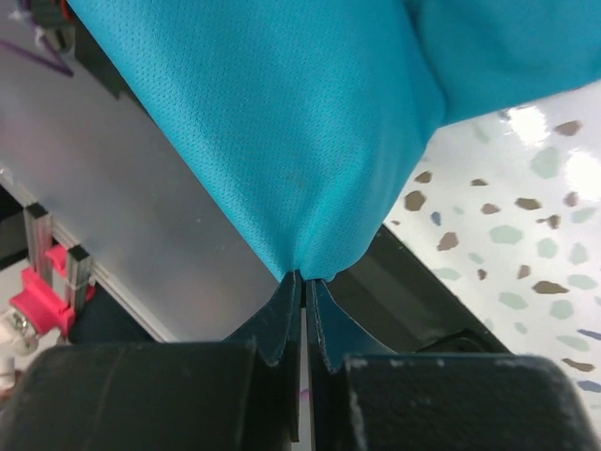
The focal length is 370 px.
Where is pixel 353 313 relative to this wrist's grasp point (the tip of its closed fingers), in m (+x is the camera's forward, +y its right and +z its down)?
(0.220, 0.047, 0.064)

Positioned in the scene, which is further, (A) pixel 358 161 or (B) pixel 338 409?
(A) pixel 358 161

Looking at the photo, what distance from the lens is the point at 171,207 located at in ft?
1.453

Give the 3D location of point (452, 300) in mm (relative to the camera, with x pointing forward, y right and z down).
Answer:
(306, 120, 57)

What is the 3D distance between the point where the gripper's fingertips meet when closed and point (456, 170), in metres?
0.153

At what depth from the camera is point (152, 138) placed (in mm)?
392

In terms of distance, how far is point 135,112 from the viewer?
0.384m

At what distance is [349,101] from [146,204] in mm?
403

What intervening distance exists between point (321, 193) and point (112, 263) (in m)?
0.618

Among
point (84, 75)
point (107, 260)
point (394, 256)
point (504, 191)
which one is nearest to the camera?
point (504, 191)

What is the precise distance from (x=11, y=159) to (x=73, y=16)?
397mm

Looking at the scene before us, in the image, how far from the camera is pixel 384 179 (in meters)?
0.148

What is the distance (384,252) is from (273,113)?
213 millimetres

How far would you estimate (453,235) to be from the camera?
0.275 metres

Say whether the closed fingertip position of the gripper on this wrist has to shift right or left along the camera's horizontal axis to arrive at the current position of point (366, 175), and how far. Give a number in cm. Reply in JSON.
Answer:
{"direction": "right", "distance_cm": 2.3}

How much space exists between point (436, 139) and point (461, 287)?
0.124 meters

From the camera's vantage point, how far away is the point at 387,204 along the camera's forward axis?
0.511 feet

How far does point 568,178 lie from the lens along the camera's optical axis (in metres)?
0.215

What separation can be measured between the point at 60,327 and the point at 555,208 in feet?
3.313

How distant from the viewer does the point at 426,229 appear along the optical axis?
0.284 m

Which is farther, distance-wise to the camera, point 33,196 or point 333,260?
point 33,196

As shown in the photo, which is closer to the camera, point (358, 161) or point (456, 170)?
point (358, 161)

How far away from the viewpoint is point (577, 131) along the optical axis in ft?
0.659

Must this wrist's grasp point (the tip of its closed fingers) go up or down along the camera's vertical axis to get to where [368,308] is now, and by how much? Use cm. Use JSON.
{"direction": "down", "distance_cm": 5.6}

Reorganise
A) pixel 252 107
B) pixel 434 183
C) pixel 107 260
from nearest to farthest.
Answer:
pixel 252 107, pixel 434 183, pixel 107 260

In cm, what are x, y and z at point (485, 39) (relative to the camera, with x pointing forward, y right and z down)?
(19.2, 9.3, -10.1)

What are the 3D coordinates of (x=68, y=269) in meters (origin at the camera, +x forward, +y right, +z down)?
(0.696, -0.457, 0.072)
